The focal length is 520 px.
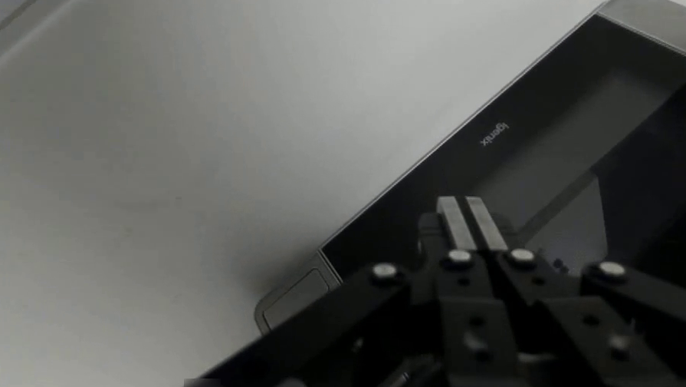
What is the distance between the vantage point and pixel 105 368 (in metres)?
0.430

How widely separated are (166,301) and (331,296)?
13.32 inches

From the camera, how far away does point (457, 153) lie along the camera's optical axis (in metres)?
0.445

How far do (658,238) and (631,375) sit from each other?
310 mm

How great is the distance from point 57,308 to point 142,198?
101 mm

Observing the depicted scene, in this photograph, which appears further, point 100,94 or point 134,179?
point 134,179

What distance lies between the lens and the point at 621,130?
0.392 m

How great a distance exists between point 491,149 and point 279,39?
0.670 feet

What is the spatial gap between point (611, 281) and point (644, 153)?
1.020ft

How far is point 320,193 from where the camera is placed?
1.414ft

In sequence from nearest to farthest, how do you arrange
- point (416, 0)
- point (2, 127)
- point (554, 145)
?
point (2, 127) → point (416, 0) → point (554, 145)

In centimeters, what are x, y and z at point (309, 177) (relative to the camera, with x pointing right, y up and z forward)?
(-2.6, 1.3, 41.2)

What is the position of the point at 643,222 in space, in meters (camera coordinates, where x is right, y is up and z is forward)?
(0.206, -0.020, 0.355)

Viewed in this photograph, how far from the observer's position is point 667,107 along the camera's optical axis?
384 mm

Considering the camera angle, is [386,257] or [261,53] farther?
[386,257]

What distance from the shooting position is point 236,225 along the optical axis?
1.329ft

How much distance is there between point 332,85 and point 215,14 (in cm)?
10.0

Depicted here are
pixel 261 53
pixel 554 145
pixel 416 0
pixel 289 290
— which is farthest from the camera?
pixel 289 290

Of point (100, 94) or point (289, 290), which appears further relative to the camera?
point (289, 290)

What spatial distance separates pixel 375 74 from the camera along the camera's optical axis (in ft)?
1.258

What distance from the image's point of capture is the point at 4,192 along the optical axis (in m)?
0.302

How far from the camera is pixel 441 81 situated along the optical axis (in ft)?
1.379

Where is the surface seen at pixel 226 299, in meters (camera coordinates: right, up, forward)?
(-0.098, -0.089, 0.452)
